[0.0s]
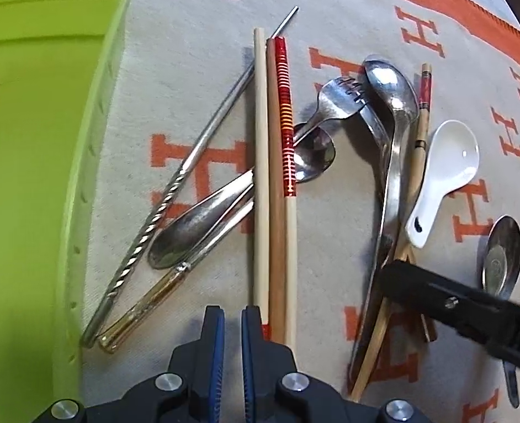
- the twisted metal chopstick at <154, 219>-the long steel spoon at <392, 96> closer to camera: twisted metal chopstick
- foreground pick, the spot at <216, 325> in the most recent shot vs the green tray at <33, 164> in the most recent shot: spot at <216, 325> in the most recent shot
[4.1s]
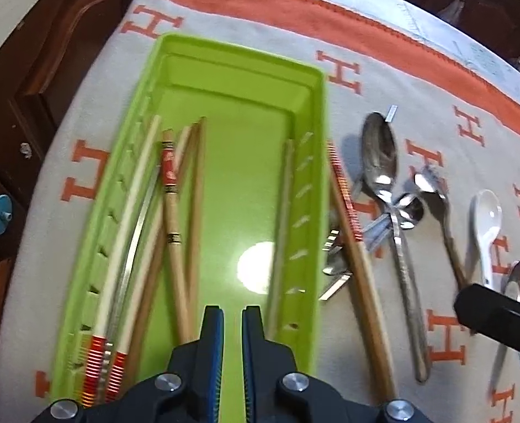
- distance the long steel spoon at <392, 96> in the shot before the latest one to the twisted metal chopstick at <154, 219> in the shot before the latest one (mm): 148
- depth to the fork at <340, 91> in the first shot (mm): 163
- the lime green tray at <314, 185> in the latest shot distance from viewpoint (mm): 190
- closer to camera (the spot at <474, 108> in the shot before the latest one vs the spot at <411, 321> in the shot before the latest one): spot at <411, 321> in the shot before the latest one
